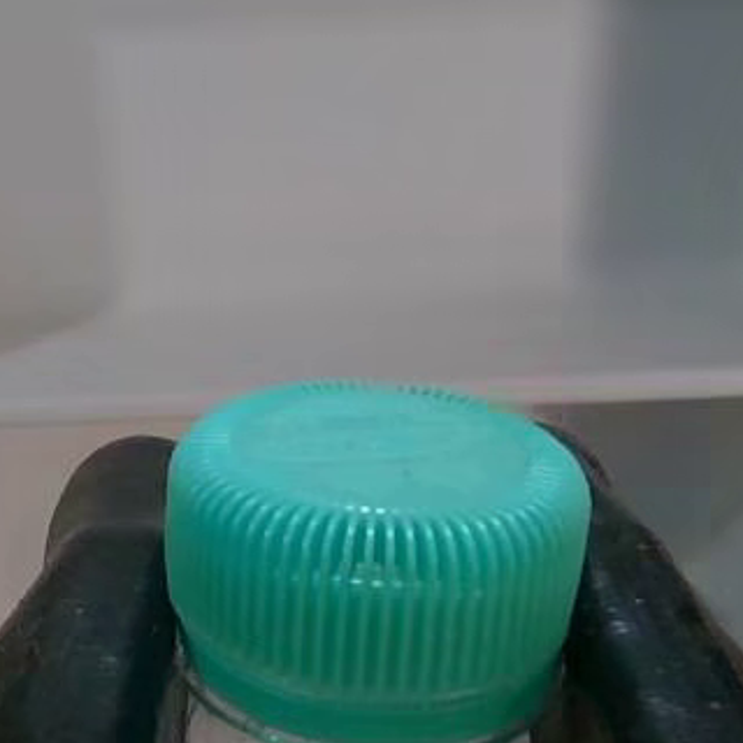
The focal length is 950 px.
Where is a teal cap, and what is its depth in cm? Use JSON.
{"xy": [372, 553], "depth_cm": 5.8}
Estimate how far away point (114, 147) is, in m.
0.30
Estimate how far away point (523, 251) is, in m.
0.31
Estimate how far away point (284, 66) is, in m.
0.28
